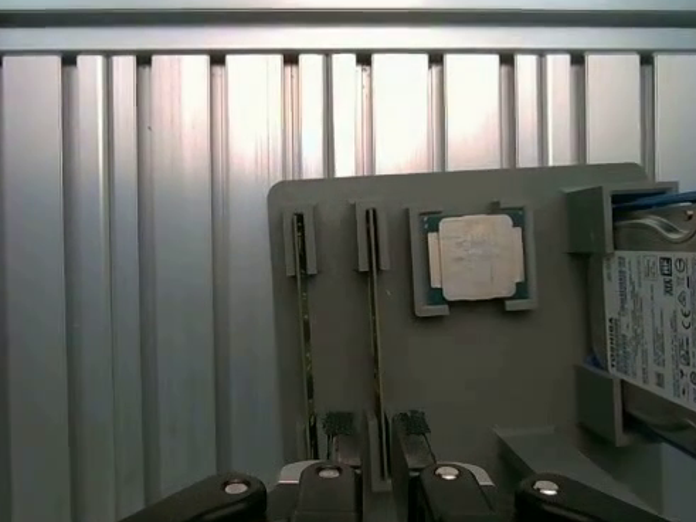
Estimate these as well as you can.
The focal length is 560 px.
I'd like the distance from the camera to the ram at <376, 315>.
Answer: 288mm
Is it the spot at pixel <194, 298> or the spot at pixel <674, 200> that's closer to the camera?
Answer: The spot at pixel <674, 200>
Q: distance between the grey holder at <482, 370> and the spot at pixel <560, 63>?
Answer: 176mm
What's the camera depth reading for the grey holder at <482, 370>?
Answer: 301mm
